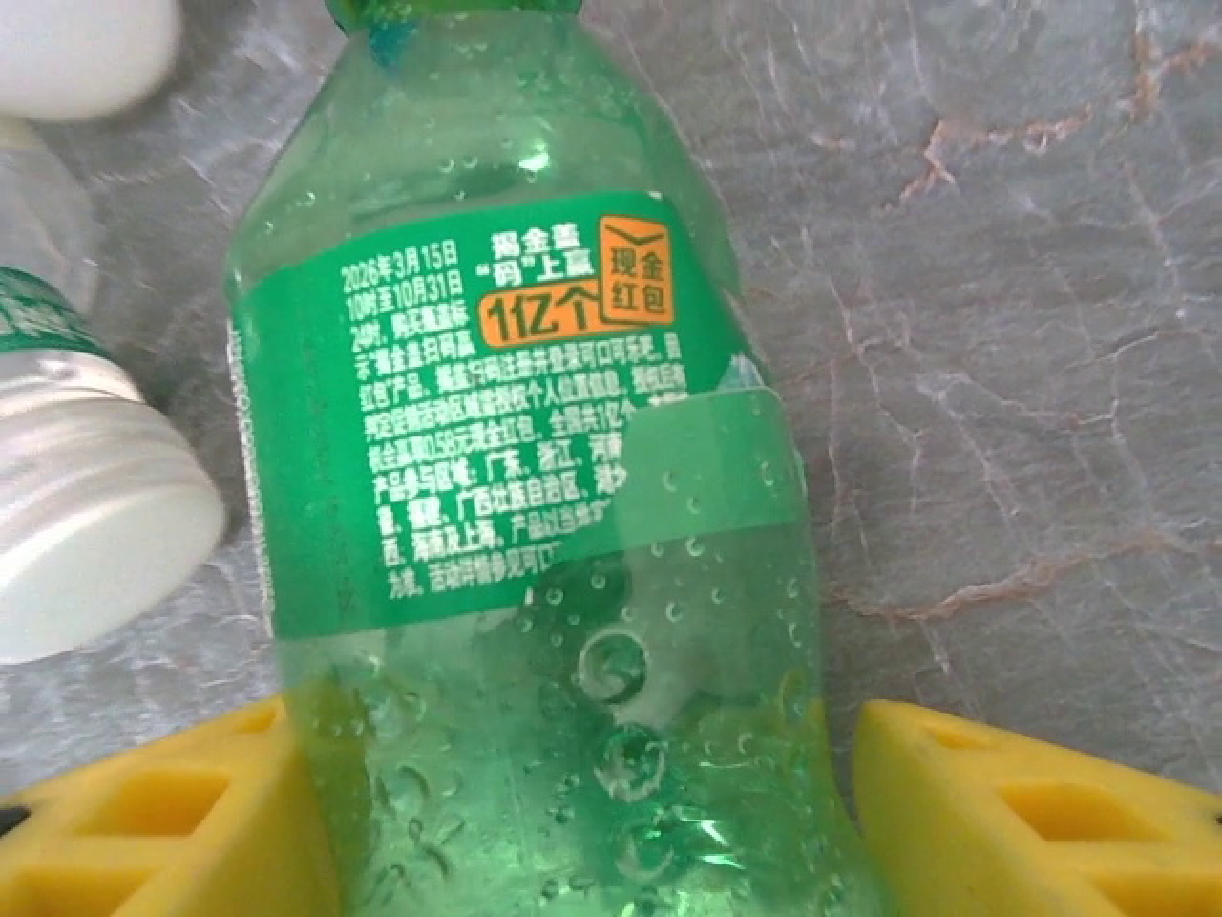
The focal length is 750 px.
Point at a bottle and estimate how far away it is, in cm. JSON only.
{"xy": [524, 472], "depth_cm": 6.6}
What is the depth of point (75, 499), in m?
0.10
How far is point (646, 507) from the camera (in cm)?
6.7
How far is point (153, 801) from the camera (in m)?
0.07
